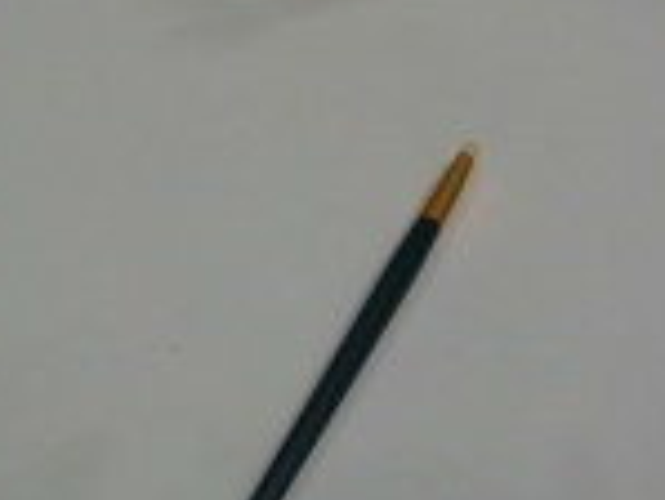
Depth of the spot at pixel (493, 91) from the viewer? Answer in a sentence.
I'd say 33.2 centimetres.
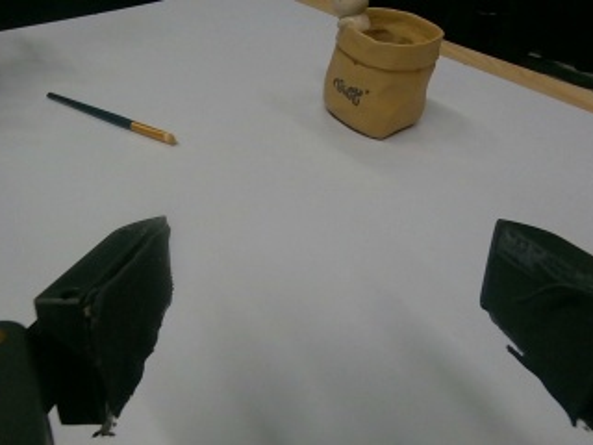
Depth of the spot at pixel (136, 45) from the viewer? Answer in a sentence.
I'd say 45.2 centimetres.
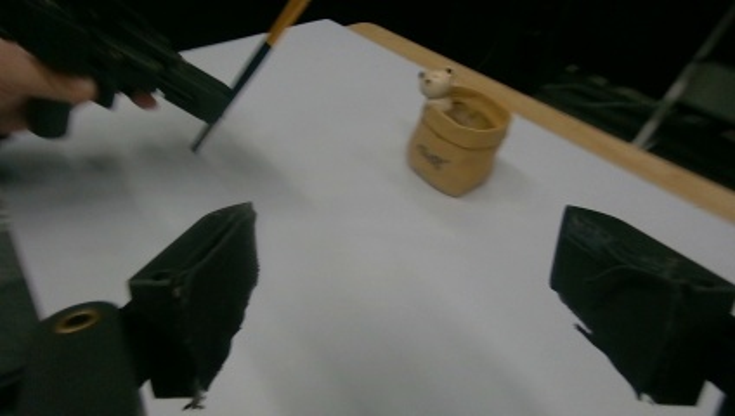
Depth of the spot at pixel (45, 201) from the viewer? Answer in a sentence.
I'd say 32.1 centimetres.
